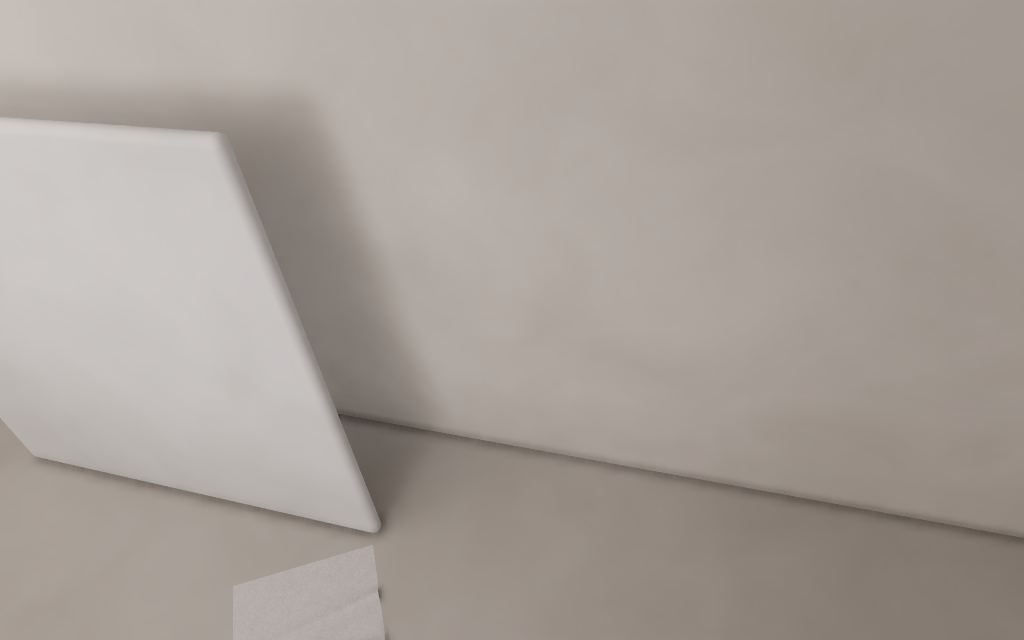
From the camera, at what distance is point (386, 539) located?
198.1 centimetres

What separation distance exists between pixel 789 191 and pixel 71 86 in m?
1.411

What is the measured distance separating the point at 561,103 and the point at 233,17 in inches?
22.99

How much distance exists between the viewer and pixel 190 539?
2.054 m

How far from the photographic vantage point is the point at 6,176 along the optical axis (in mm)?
1385

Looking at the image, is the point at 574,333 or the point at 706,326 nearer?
the point at 706,326

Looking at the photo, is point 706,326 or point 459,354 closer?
point 706,326

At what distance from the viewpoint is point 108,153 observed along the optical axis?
1263 mm

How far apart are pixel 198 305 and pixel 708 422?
118.1 cm

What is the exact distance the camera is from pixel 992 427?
4.967 ft

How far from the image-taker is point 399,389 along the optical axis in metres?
2.061

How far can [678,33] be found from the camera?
106.5 centimetres

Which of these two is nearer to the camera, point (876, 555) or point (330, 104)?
point (330, 104)

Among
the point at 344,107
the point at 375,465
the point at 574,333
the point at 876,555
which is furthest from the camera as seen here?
the point at 375,465

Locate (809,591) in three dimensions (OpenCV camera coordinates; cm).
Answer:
(71.3, 65.0, 175.9)

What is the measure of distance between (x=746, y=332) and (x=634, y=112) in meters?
0.556

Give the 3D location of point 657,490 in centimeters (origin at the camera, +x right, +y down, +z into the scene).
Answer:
(39.2, 45.9, 197.8)

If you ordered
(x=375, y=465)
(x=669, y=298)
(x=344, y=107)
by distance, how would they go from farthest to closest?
(x=375, y=465), (x=669, y=298), (x=344, y=107)

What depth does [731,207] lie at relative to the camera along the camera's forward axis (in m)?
1.274

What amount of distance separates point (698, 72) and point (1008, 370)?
0.852 m

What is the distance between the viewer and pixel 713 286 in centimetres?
142.8

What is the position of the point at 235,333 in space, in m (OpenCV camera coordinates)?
(-0.574, 0.028, 1.523)

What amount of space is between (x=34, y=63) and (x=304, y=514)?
1.247 m
